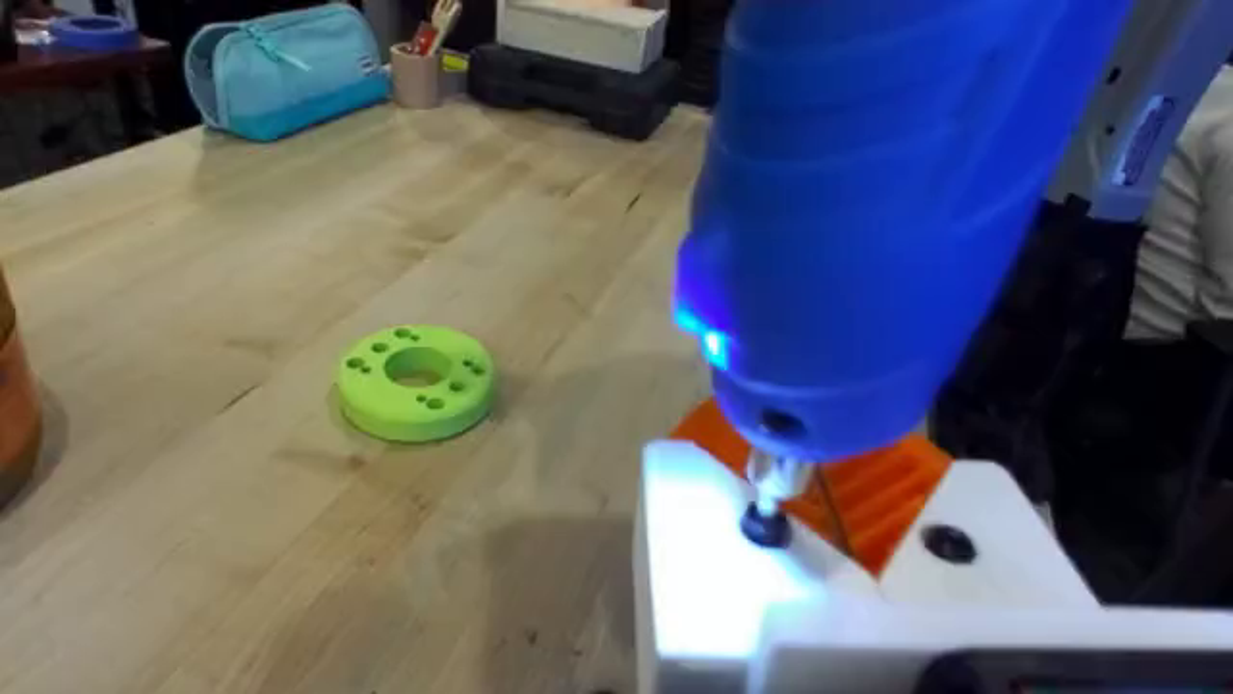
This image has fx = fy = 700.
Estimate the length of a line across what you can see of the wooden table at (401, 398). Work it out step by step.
Actual size ≈ 35.6 cm
Endpoints: (56, 398), (698, 398)
Apparent size = 698 - 56 = 642 px
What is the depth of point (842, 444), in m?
0.107
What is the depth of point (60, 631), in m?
0.270
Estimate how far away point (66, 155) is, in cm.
189.1
